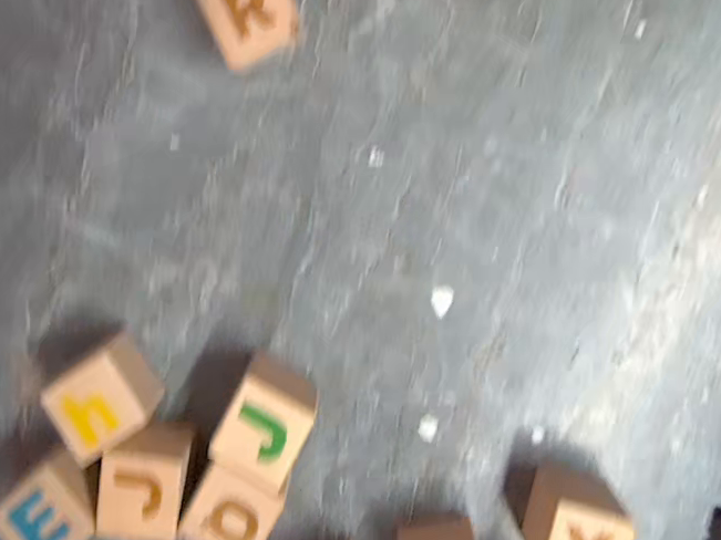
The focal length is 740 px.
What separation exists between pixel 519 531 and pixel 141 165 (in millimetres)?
204

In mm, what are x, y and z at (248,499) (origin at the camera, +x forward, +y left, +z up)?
(289, 41, -75)

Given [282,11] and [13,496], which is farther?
[13,496]

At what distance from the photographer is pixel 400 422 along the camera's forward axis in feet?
1.033

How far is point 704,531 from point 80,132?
11.44 inches

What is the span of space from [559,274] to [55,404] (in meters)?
0.196

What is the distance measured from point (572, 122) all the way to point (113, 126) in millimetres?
181

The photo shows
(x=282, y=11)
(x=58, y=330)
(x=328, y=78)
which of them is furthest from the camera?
(x=58, y=330)

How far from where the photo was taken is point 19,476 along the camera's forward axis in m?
0.318

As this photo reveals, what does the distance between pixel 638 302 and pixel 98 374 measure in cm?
20.8

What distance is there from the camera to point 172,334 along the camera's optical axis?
30.7cm

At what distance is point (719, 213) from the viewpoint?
0.298m

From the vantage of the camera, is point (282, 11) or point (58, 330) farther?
point (58, 330)

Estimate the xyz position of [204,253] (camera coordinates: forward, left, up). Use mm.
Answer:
(300, 63, 8)

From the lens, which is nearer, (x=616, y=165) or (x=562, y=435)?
(x=616, y=165)

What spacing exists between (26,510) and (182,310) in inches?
3.36

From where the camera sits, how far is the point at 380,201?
0.296 m

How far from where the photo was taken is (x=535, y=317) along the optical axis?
306 millimetres

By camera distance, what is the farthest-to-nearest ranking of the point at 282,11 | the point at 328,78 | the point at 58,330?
the point at 58,330, the point at 328,78, the point at 282,11

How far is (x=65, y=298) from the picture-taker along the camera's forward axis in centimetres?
30.3

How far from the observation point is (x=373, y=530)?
324 mm

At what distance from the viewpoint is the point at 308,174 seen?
0.294 m

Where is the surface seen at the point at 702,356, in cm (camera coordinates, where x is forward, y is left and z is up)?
(31.0, -13.5, -2.9)
